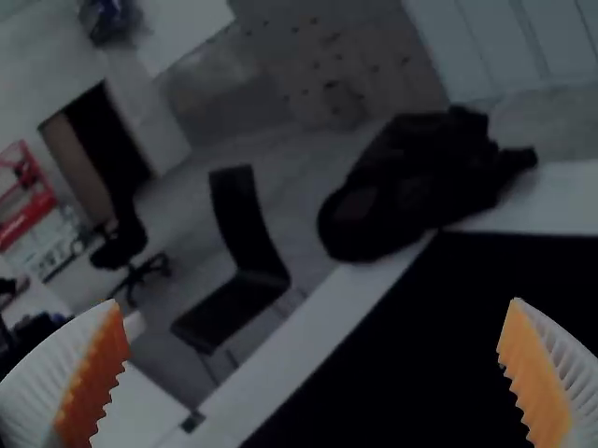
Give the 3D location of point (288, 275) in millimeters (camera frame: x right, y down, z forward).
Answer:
(-62, 148, 1815)

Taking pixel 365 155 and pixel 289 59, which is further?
pixel 289 59

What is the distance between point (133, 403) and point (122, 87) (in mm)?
5425

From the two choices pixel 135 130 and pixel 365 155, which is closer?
pixel 365 155

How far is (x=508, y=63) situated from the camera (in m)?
3.29

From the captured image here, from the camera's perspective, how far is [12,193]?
4977mm

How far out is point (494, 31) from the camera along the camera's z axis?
10.391ft

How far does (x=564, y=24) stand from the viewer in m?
2.74

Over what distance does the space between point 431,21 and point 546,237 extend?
10.020 ft

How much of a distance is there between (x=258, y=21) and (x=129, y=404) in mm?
3880

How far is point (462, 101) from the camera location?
3667 millimetres

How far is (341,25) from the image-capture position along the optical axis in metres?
3.90

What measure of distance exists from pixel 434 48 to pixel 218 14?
2.31m

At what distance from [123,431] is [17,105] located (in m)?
5.38

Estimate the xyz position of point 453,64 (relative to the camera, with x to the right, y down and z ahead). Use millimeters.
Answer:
(1096, -1254, 3513)

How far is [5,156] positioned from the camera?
191.82 inches

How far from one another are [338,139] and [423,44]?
4.597ft

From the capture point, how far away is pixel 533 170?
1007 millimetres

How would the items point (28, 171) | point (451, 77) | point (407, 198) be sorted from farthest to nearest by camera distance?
point (28, 171) → point (451, 77) → point (407, 198)

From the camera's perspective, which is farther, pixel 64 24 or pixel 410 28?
pixel 64 24

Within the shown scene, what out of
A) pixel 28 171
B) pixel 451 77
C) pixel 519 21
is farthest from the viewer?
pixel 28 171

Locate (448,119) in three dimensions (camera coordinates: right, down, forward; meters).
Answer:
(0.294, -0.238, 1.014)

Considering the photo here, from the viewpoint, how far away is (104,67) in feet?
18.06
